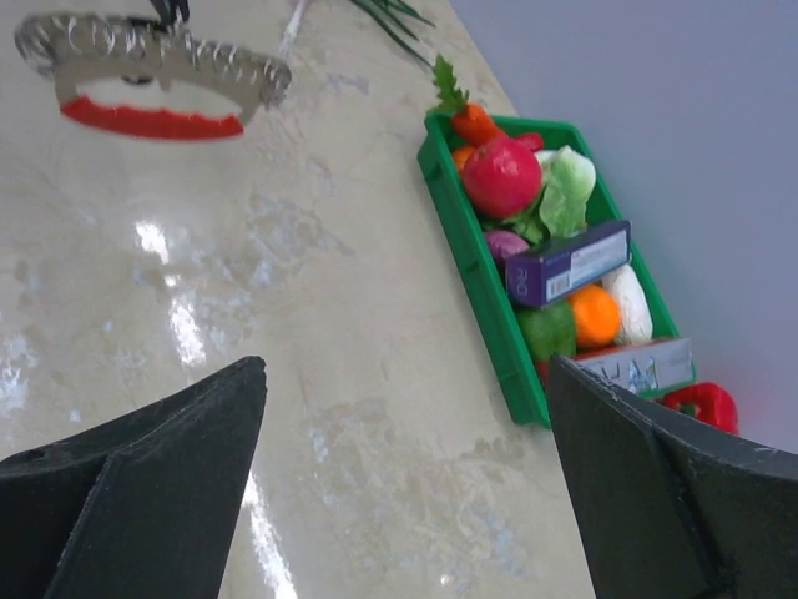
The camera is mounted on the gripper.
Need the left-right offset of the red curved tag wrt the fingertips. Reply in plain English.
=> That's 6.7 in to the left.
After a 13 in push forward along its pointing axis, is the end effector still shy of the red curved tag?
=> No.
